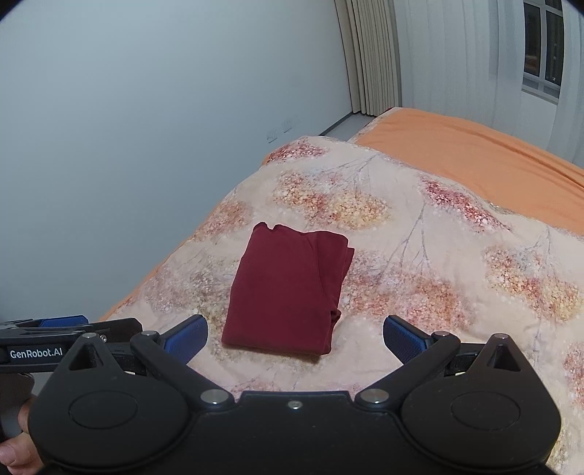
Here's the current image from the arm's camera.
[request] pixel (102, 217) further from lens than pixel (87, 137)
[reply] yes
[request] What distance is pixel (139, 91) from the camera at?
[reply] 96.6 cm
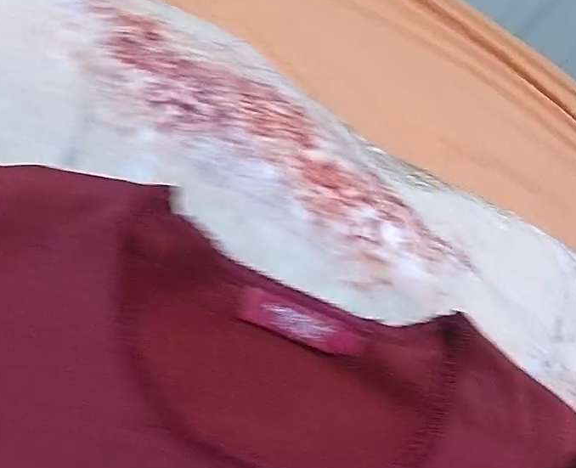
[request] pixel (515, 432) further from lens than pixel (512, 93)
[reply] no
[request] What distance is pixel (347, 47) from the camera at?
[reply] 80.3 cm
